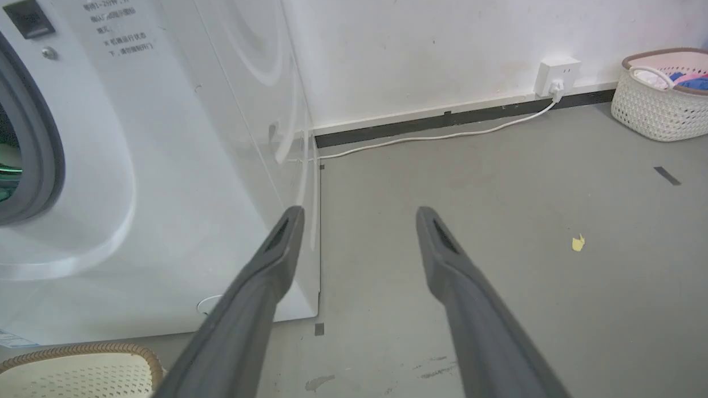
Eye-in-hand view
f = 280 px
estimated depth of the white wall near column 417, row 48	26.9 in
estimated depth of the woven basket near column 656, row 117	26.2 in
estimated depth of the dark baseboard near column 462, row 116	31.9 in
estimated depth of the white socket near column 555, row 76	29.1 in
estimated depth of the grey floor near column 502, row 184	25.9 in
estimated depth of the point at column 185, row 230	11.3 in
